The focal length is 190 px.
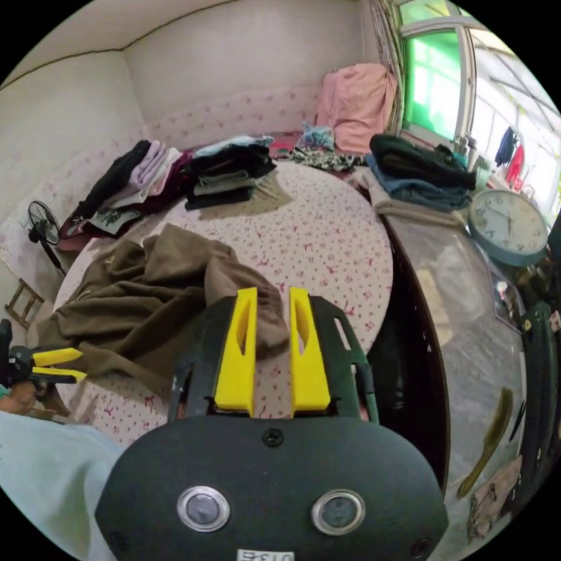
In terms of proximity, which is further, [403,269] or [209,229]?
[209,229]

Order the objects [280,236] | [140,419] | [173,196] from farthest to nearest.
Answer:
[173,196] > [280,236] > [140,419]

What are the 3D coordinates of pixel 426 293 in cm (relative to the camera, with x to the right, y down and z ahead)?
(30.6, 2.2, 33.2)

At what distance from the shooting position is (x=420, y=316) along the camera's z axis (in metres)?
0.34

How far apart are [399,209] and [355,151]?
125.2 cm

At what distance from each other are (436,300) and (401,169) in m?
0.40

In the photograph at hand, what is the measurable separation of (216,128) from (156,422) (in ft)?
10.15

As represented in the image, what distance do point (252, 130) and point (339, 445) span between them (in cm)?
296.2

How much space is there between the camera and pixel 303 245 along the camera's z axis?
0.47 metres

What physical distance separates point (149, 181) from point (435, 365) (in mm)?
1011

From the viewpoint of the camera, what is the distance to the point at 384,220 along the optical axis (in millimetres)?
514

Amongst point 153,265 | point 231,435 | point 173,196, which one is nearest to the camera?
point 231,435

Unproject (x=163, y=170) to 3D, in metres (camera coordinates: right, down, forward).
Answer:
(-0.486, -0.471, 0.637)

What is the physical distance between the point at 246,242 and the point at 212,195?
0.30 metres

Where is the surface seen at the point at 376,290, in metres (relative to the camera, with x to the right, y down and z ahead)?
(0.204, 0.019, 0.375)

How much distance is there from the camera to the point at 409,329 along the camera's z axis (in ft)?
1.14

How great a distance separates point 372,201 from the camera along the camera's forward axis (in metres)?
0.52

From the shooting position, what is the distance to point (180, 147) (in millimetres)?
2234

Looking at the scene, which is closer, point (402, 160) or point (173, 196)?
point (402, 160)

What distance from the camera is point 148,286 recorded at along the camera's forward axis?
1.190 ft

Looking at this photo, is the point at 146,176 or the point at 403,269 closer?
the point at 403,269

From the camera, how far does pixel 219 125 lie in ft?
6.78

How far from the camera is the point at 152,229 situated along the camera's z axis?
24.51 inches
